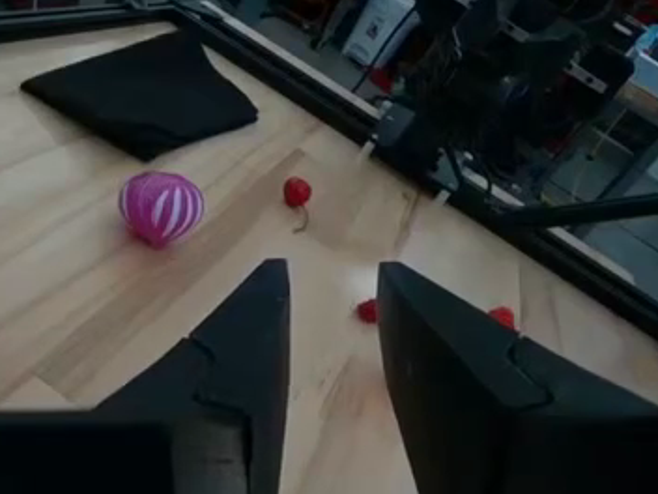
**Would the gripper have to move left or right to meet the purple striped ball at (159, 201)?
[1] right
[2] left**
2

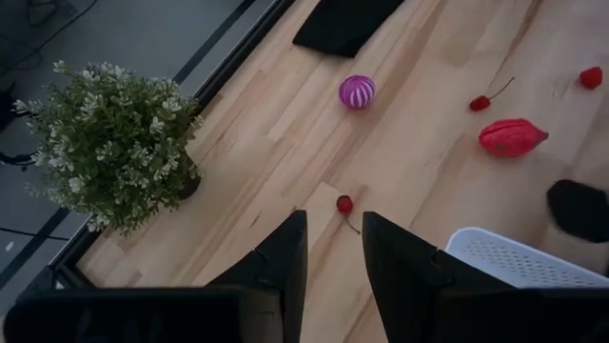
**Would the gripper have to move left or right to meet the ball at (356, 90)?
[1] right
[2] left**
1

